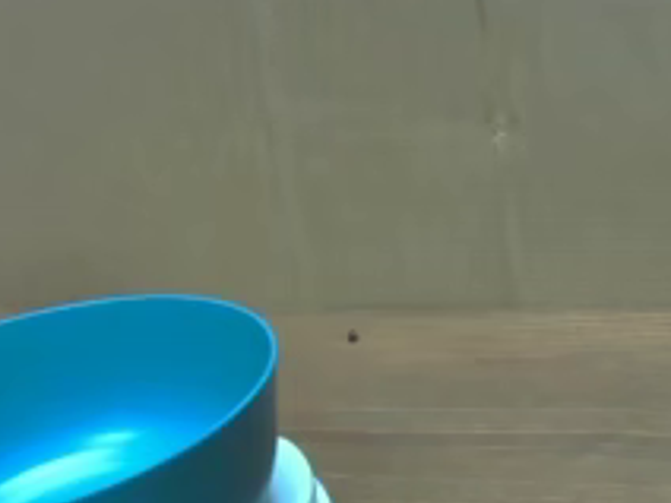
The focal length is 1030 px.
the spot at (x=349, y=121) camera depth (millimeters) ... 647
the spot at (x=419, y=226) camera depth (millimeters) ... 653
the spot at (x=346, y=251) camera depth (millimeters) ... 680
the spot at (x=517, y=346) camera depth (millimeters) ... 593
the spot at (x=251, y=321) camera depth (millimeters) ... 416
